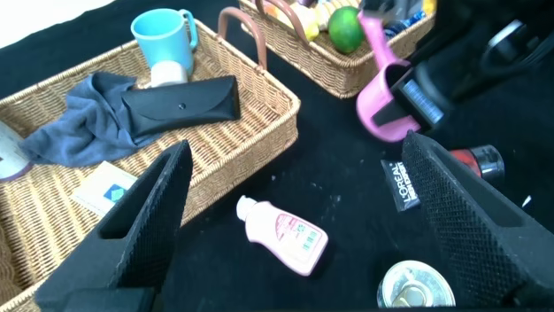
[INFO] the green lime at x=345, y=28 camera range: 483mm
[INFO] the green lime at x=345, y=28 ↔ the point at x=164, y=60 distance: 305mm
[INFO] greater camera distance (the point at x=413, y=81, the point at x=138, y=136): the point at x=138, y=136
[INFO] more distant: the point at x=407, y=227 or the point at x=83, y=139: the point at x=83, y=139
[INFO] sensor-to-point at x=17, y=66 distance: 554mm
